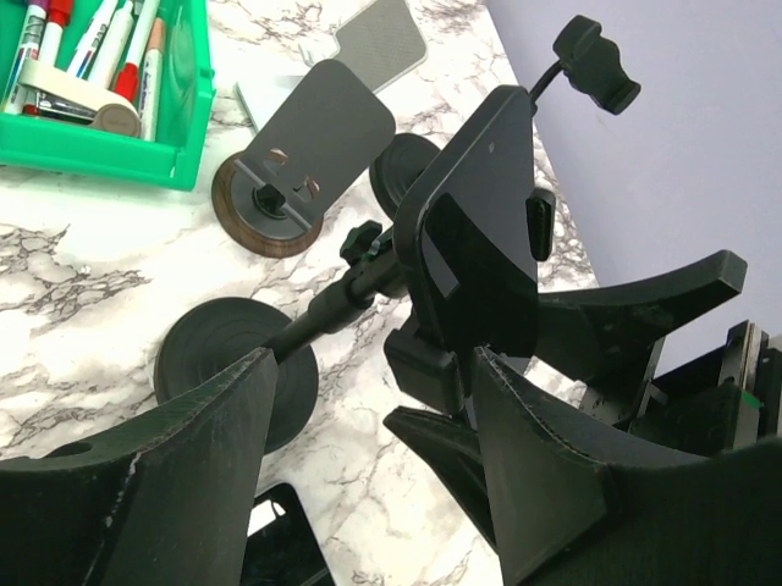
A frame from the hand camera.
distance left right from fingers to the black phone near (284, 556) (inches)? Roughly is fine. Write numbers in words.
Left by three inches.
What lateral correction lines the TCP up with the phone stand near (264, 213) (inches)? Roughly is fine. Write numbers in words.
Left by four inches.
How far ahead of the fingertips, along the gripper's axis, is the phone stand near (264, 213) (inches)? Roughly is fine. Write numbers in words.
Eight inches.
